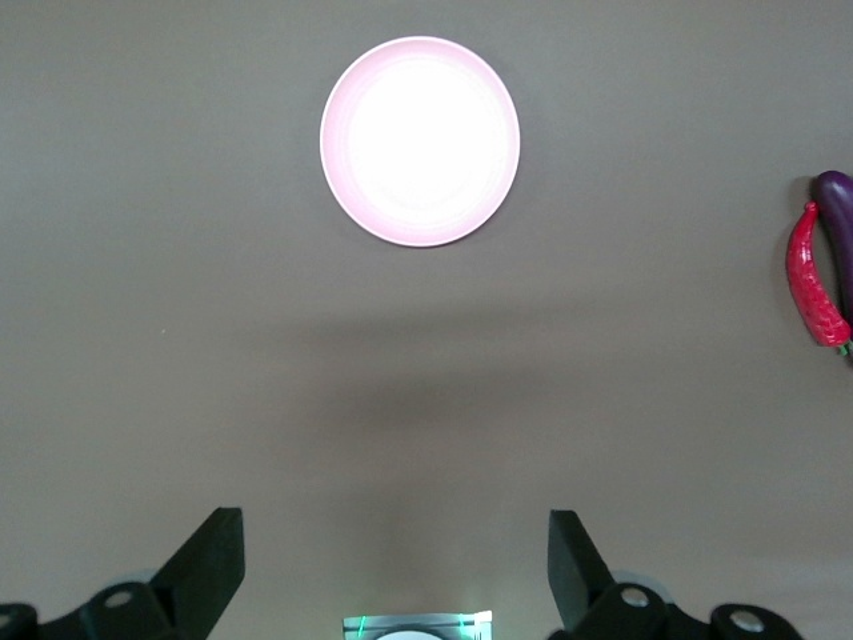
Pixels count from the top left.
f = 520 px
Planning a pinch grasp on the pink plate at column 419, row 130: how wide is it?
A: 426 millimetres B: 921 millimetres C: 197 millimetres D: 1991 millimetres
C
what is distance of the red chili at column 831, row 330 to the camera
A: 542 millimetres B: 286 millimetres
A
